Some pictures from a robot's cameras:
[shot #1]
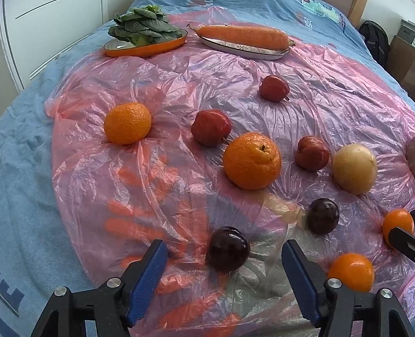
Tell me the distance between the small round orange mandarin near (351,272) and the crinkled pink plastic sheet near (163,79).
Approx. 26.1cm
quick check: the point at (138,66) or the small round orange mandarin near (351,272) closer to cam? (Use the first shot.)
The small round orange mandarin near (351,272)
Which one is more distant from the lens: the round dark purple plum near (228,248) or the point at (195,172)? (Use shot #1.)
The point at (195,172)
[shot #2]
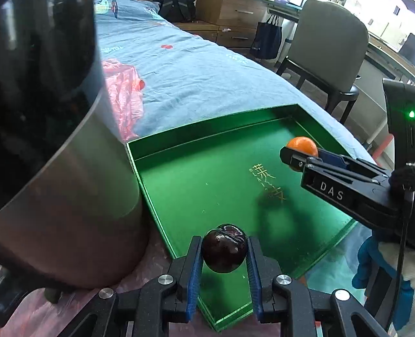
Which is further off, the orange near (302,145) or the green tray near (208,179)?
The green tray
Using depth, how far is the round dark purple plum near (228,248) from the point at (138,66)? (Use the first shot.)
Approx. 25.6cm
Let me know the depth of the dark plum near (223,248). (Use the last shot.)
Approx. 9.5cm
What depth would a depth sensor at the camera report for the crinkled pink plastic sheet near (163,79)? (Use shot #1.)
Approx. 21.9cm
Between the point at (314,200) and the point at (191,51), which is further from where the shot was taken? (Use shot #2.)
The point at (191,51)
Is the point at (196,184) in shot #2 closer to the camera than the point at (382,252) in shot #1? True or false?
False
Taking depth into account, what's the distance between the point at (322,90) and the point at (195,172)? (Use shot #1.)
Approx. 23.9cm
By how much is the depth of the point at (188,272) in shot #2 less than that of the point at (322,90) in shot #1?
17.0cm
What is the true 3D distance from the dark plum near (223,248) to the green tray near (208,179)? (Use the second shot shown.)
Approx. 14.9cm
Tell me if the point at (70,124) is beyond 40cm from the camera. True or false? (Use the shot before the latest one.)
False
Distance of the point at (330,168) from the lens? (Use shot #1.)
Approx. 17.1cm
